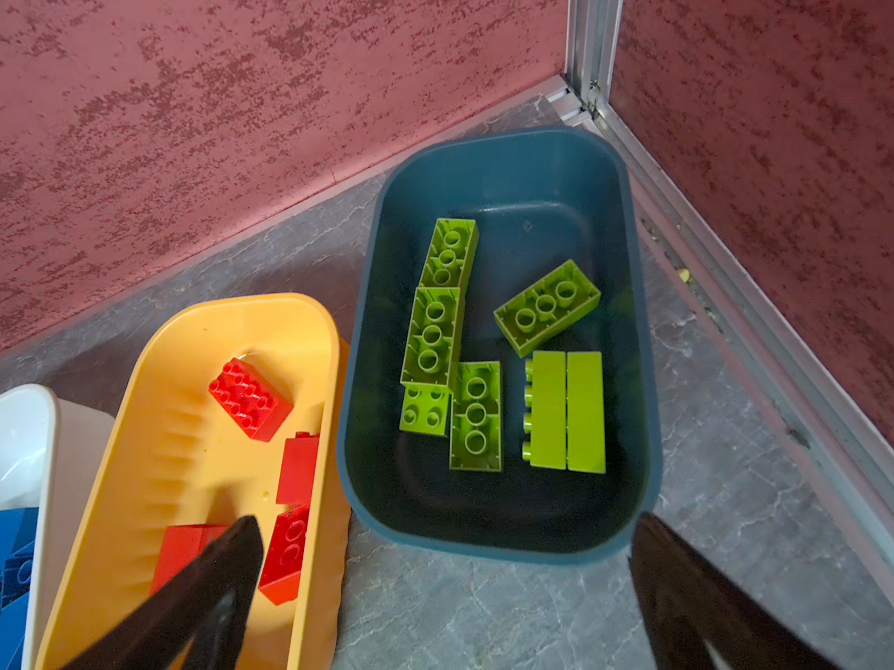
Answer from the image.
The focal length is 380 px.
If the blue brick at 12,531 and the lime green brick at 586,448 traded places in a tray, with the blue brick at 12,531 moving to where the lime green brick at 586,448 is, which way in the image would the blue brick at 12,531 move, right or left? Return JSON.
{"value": "right"}
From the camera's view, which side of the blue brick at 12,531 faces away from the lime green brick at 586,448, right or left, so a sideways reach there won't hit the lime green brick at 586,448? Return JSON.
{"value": "left"}
